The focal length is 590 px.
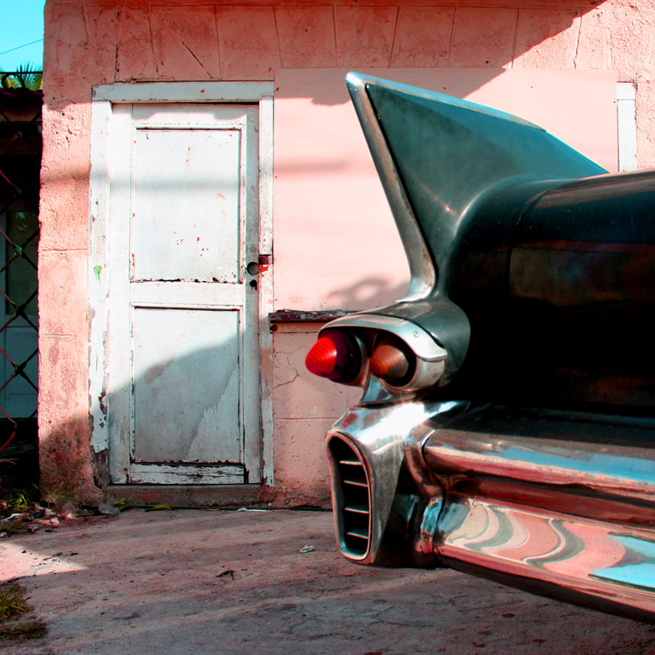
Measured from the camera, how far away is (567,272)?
1.24m

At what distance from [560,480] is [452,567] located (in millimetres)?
306

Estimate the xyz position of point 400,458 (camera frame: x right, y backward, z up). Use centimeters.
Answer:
(15, -124, -27)

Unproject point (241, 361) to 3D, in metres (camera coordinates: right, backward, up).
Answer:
(-0.51, -3.53, -0.21)

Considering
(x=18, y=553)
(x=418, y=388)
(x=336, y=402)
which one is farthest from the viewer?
(x=336, y=402)

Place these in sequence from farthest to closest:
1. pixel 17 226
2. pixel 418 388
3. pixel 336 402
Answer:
pixel 17 226
pixel 336 402
pixel 418 388

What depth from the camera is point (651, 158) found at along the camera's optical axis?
3.52 m

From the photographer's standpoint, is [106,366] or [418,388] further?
[106,366]

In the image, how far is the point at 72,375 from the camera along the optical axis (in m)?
3.48

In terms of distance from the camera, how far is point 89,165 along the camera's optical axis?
3.54 metres

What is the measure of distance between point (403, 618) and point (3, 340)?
18.7ft

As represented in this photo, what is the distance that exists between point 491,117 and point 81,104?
2813 mm

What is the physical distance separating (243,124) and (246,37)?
0.51 meters

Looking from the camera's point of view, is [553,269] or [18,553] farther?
[18,553]

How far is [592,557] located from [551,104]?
318cm

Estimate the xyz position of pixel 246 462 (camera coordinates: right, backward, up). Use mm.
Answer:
(-478, -3506, -798)

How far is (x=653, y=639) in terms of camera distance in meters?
1.82

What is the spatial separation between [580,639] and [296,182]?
104 inches

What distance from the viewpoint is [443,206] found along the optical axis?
56.7 inches

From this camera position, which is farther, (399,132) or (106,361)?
(106,361)

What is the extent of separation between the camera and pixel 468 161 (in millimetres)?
1504

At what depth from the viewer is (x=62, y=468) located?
3475 millimetres

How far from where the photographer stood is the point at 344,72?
3504 mm
